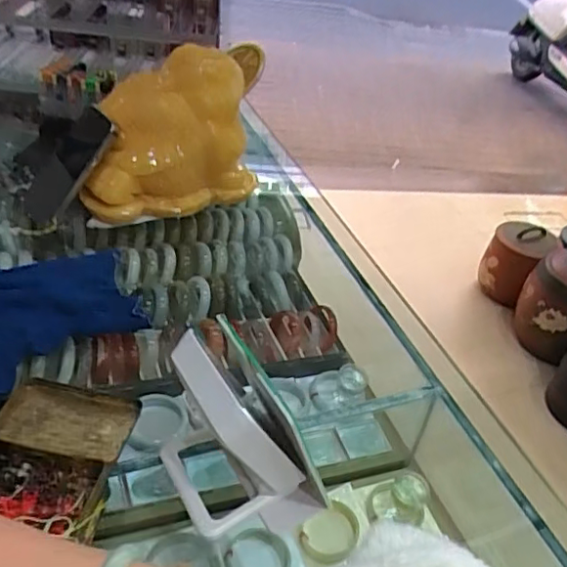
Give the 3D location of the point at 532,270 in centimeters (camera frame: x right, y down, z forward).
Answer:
(80.9, -4.3, 193.6)

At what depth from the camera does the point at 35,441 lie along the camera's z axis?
495 millimetres

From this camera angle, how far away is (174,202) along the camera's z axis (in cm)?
80.5

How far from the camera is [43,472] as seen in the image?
0.470m

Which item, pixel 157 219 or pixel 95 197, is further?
pixel 157 219

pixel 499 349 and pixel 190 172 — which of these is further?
pixel 499 349

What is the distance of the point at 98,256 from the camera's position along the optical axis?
72.1cm

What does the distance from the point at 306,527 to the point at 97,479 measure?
23.9 centimetres

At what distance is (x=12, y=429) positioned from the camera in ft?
1.635

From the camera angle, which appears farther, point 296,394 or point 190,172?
point 190,172

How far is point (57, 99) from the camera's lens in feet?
2.957

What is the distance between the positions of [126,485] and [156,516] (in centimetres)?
4.6

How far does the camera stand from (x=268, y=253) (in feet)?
2.924

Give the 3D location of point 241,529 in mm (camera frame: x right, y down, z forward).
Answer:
(-40, 235, 570)

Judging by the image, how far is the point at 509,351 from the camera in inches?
78.92

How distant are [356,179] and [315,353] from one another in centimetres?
220.9

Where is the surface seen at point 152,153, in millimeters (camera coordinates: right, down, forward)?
(-163, -162, 743)

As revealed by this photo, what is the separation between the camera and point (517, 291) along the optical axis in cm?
201.7

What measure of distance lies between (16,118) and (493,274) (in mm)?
1659

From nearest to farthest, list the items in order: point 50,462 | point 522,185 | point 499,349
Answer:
point 50,462
point 499,349
point 522,185

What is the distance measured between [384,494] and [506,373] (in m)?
1.484

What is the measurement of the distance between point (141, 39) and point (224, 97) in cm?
44.3

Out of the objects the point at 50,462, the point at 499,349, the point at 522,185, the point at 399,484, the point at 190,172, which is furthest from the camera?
the point at 522,185
